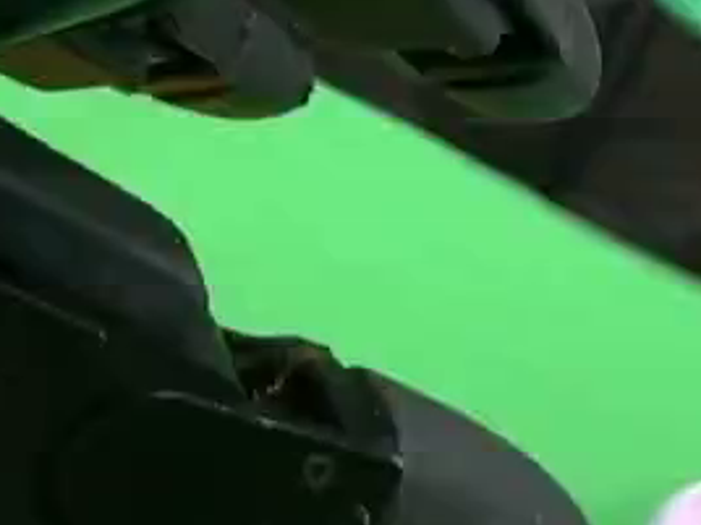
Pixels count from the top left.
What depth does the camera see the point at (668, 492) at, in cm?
36.3cm
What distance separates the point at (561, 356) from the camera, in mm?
428mm
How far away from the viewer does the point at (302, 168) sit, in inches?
20.0in
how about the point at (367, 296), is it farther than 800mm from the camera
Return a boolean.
false
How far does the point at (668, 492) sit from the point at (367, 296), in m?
0.136m
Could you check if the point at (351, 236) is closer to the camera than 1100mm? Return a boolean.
true
